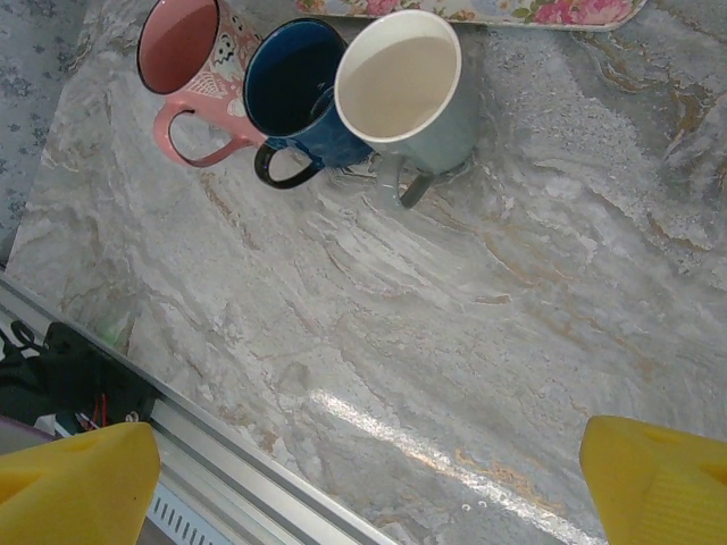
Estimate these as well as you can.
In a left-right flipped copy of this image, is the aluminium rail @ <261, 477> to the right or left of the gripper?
right
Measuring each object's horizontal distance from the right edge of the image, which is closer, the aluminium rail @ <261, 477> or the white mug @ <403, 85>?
the white mug
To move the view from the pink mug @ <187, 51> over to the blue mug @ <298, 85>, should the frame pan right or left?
right
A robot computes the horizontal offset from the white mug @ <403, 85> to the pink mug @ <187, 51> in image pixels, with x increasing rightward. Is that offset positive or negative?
negative
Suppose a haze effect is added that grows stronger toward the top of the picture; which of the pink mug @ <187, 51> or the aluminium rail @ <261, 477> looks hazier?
the pink mug
